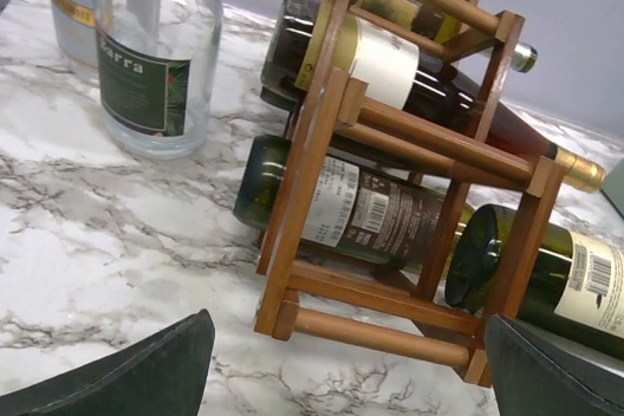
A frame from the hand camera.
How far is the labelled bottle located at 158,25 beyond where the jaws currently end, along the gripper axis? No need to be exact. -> 27 centimeters
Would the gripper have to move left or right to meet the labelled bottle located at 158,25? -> left
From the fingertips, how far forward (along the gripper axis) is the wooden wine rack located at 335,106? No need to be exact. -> 10 centimeters
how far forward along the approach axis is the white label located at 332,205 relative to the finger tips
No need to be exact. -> 17 centimeters
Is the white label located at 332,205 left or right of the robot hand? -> left
